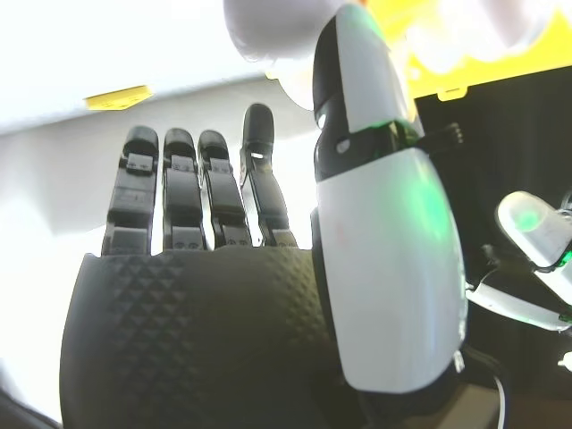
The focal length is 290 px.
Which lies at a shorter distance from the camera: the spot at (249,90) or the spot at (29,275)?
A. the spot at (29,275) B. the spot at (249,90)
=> A.
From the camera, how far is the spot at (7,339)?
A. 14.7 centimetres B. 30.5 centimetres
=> B.
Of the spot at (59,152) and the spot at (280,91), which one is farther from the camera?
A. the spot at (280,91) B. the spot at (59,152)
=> A.
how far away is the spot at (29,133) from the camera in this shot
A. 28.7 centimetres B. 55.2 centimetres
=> A.
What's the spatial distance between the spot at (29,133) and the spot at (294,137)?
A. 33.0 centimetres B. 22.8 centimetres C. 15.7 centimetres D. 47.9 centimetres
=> A.
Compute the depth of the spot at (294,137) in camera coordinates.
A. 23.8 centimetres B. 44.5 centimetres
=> B.
